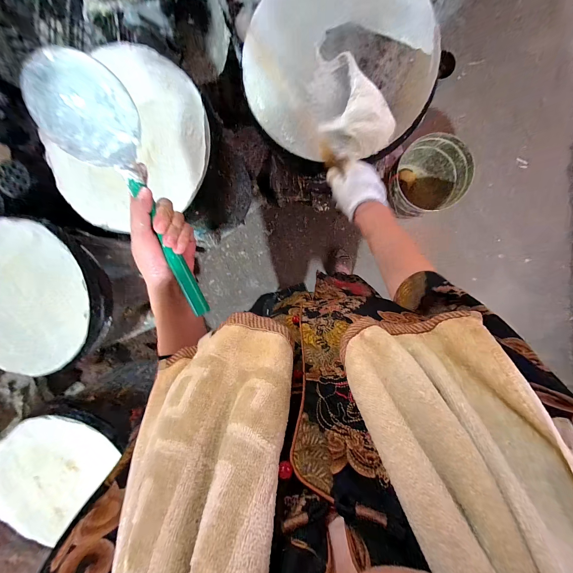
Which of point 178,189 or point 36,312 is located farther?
point 36,312

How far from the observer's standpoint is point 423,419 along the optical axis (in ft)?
0.541

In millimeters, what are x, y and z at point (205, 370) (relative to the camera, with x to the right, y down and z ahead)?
(-71, 73, 216)

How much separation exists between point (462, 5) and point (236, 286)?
6.398 feet

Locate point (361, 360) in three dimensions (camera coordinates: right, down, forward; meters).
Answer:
(0.061, 0.059, 0.200)

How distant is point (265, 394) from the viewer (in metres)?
0.188

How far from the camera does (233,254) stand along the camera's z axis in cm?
151.1

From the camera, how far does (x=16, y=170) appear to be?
2.702 ft

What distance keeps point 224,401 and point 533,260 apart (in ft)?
5.384

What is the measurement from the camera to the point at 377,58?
495 mm

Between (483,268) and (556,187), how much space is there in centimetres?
45.7

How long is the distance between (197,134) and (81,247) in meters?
0.494

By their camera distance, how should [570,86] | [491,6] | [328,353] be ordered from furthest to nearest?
[491,6] → [570,86] → [328,353]

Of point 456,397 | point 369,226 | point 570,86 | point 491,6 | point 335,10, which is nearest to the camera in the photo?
point 456,397

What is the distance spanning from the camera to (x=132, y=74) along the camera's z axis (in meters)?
0.555

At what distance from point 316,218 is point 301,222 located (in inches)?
3.28

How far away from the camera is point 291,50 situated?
49.8 cm

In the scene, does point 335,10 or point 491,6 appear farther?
point 491,6

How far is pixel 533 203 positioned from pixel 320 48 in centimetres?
131.0

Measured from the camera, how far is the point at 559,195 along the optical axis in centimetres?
115.9

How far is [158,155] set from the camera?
0.554 metres

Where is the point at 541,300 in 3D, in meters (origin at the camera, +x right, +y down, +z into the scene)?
(1.286, 0.069, 1.253)

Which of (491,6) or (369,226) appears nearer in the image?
(369,226)
